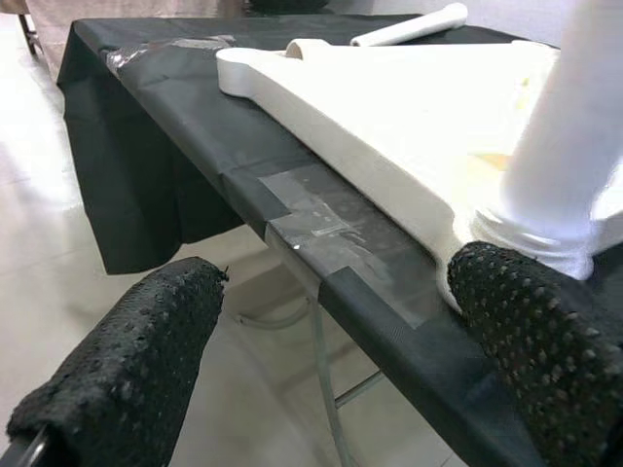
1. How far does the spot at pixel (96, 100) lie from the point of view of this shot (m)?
about 0.654 m
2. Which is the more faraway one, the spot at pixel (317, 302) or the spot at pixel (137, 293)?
the spot at pixel (317, 302)
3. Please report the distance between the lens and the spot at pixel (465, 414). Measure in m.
about 0.146 m
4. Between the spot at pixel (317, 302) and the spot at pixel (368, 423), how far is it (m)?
about 0.714 m
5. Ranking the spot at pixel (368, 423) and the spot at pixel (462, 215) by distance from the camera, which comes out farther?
the spot at pixel (368, 423)
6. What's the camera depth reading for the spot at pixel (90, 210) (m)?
about 0.761 m
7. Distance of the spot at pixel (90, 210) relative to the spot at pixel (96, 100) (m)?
about 0.221 m
